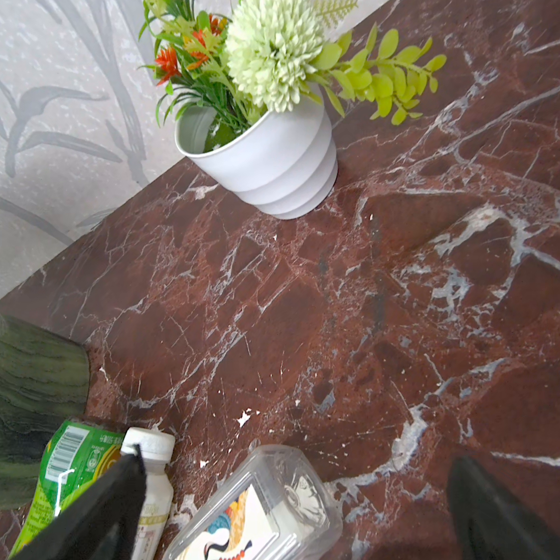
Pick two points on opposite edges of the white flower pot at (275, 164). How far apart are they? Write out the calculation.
True span ≈ 12.2 cm
Edges: (199, 167), (335, 154)
Apparent span = √((335 - 199)² + (167 - 154)²) = 137 px
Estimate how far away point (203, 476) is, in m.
0.28
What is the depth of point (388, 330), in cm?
25.0
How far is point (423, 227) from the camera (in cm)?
27.0
